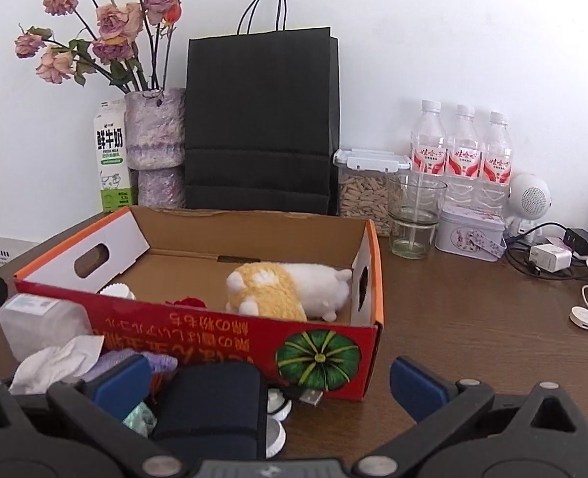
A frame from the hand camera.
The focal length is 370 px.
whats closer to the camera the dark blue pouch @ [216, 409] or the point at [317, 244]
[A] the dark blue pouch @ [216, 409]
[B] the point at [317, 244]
A
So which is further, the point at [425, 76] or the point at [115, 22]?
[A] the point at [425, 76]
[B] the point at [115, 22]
A
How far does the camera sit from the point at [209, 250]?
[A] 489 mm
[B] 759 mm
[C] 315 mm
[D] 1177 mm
A
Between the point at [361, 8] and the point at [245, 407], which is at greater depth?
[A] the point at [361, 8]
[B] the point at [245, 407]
A
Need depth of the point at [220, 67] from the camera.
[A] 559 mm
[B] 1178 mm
A
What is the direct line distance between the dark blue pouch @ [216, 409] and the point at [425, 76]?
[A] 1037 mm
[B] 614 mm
B
